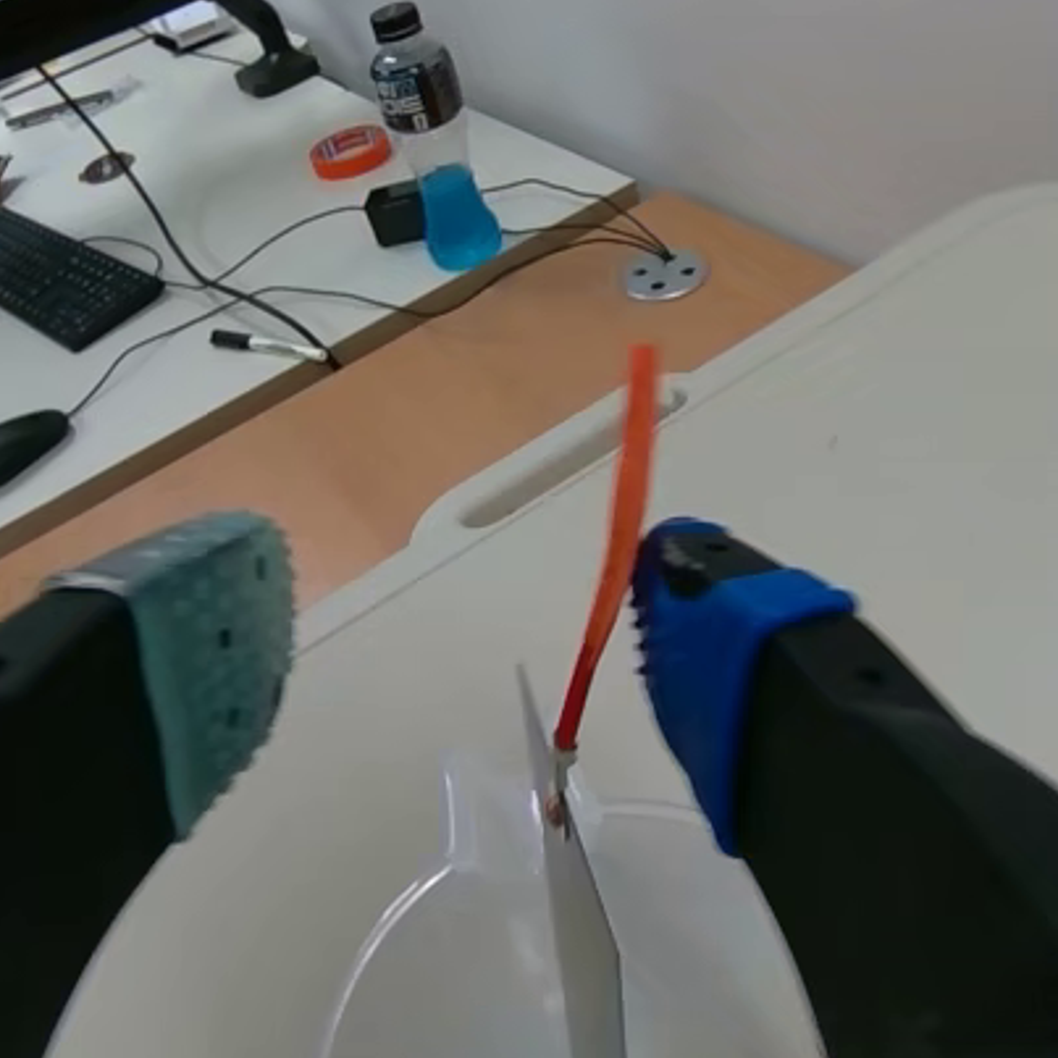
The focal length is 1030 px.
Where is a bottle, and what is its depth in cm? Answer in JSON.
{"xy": [418, 85], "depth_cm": 82.3}
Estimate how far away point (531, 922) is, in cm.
27.6
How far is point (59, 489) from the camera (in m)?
0.831
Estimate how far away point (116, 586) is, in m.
0.084
